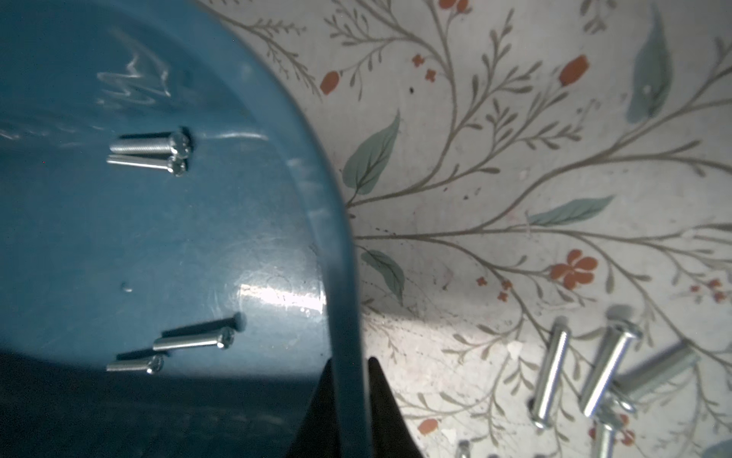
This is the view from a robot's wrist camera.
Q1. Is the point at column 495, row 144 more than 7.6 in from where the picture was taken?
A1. No.

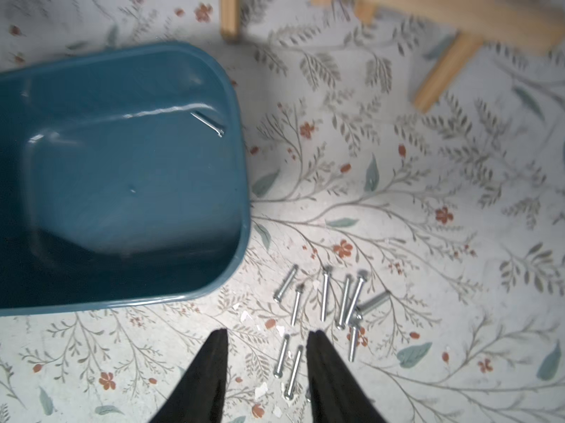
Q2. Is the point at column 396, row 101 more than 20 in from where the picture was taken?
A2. No.

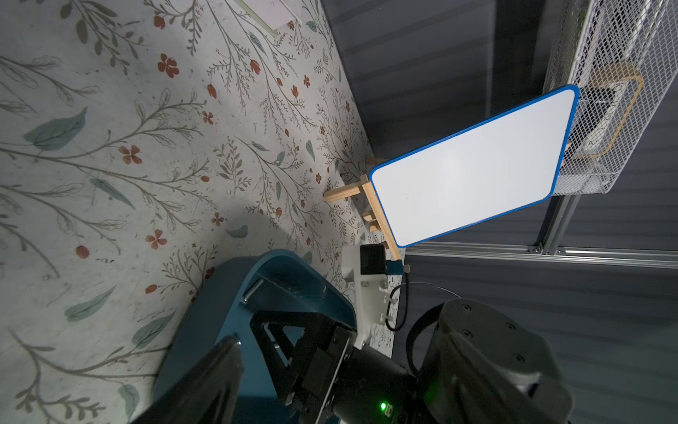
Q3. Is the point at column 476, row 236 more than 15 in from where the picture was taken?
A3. Yes.

